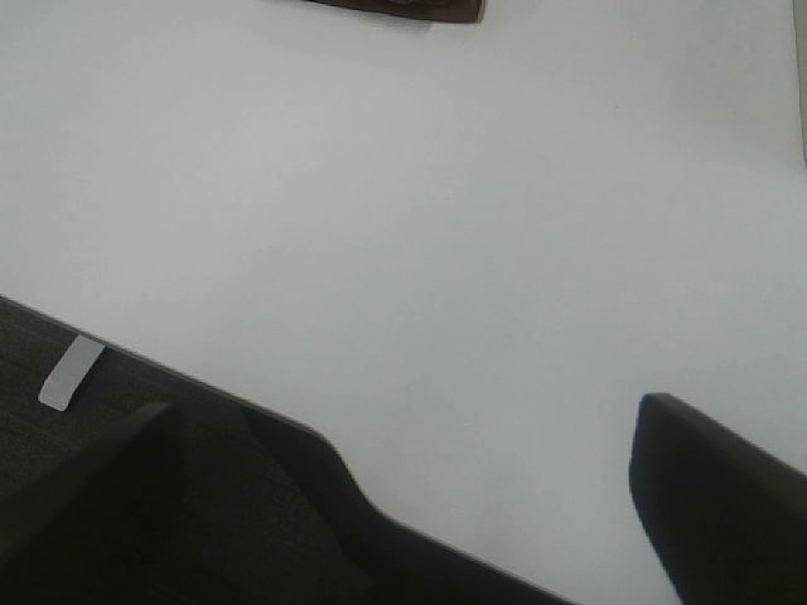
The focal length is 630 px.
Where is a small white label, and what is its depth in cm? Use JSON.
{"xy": [72, 373], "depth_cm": 122.9}
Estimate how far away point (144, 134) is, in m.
0.441
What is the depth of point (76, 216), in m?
0.412
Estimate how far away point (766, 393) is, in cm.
34.3
